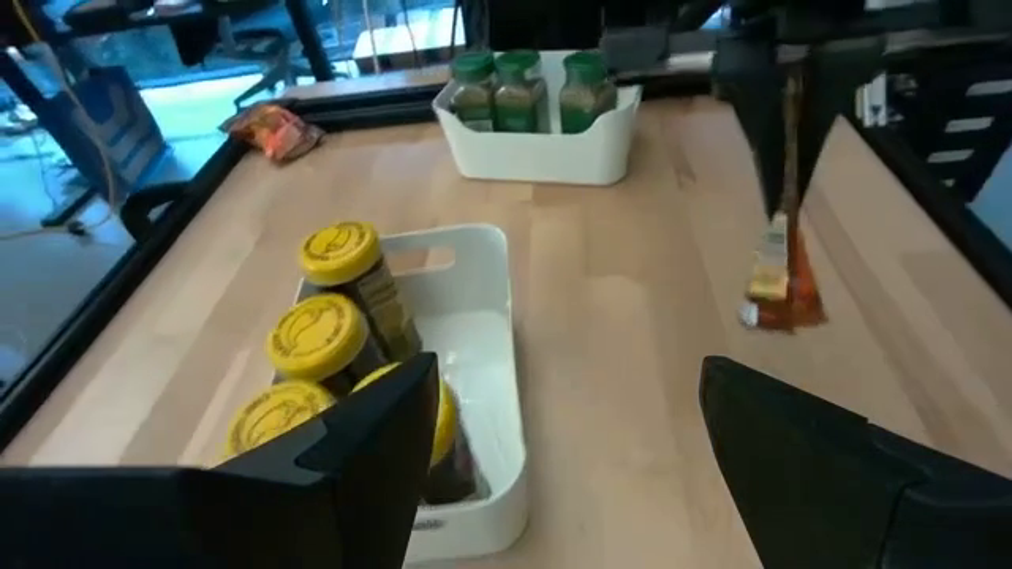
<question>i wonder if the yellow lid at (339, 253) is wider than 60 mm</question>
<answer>Nope.</answer>
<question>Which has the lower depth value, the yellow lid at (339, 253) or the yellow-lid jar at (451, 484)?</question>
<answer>yellow-lid jar</answer>
